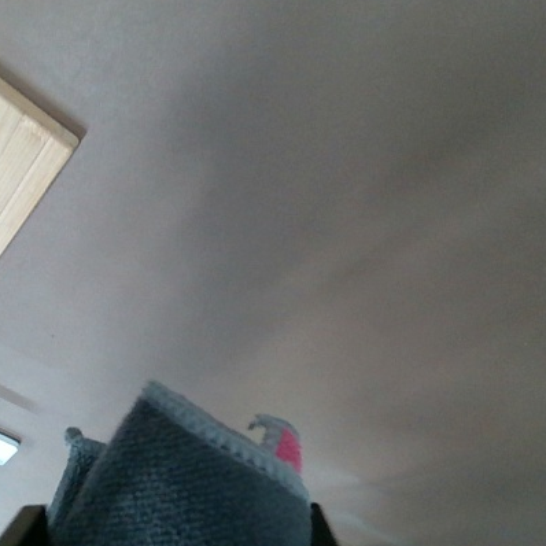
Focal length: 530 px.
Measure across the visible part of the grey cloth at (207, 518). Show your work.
Actual size ≈ 7.1 cm
Edges: (50, 518), (309, 518)
Apparent size = 309 − 50 = 259 px
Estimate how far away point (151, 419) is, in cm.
14.7
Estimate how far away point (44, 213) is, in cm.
46.2
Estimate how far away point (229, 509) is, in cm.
13.3
